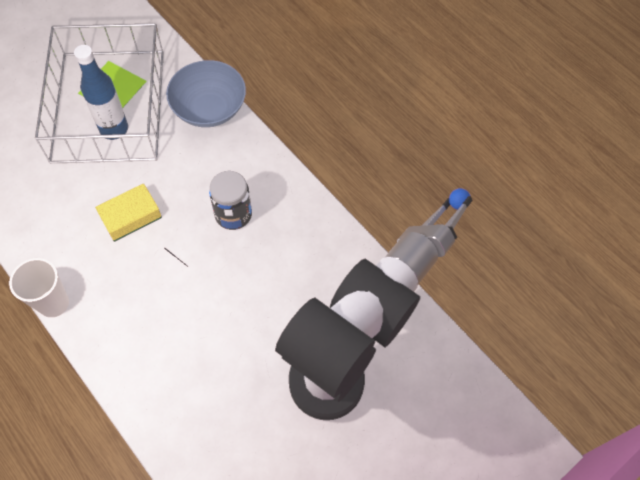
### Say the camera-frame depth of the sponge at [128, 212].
Approx. 1.37 m

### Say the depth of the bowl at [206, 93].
Approx. 1.54 m

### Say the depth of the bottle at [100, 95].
Approx. 1.36 m

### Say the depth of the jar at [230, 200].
Approx. 1.31 m

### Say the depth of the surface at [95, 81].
Approx. 1.34 m

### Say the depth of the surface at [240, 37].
Approx. 2.73 m

